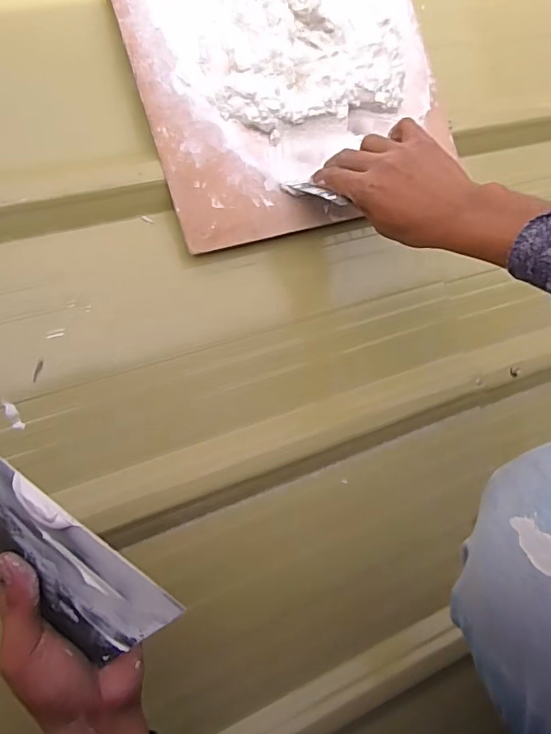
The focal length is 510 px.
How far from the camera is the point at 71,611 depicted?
1.001 ft

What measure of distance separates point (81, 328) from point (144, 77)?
0.238 metres

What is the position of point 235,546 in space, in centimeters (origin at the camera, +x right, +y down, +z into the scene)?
(-4.0, 17.6, 49.4)

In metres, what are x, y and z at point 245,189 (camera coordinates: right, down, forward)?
(-0.029, -0.170, 0.484)

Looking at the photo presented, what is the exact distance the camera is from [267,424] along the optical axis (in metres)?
0.513

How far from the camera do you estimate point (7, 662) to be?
284mm

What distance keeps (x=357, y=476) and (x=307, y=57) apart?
1.373 feet

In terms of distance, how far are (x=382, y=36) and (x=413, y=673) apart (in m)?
0.646

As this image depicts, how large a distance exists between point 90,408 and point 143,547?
0.440 ft

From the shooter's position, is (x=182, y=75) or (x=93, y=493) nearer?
(x=93, y=493)

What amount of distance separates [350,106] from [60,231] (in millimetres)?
312

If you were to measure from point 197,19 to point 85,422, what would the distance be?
39.3 centimetres

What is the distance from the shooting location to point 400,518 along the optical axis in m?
0.539

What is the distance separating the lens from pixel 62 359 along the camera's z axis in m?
0.442

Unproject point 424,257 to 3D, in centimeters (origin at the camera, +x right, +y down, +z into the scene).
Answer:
(16.7, -12.2, 57.4)

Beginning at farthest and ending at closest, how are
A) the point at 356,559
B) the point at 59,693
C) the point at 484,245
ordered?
the point at 356,559 → the point at 484,245 → the point at 59,693

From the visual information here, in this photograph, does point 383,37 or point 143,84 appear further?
point 383,37

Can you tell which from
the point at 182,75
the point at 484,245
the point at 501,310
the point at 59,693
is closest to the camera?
the point at 59,693

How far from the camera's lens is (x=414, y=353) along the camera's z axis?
22.56 inches

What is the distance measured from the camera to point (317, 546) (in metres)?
0.523

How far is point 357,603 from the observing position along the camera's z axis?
53.0cm

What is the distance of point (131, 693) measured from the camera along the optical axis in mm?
318

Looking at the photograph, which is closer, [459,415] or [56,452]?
[56,452]
